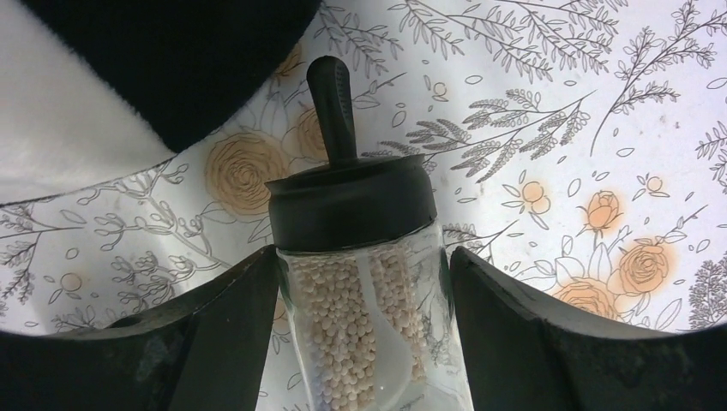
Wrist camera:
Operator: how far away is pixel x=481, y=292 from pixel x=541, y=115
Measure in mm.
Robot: 109 mm
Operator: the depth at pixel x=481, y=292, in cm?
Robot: 10.8 cm
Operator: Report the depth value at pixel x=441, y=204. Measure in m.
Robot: 0.178 m
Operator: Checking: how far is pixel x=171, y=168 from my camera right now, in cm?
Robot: 16.7 cm
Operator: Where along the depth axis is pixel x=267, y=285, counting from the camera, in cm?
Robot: 12.9 cm
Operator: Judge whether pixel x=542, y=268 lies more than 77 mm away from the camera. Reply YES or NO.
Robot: YES
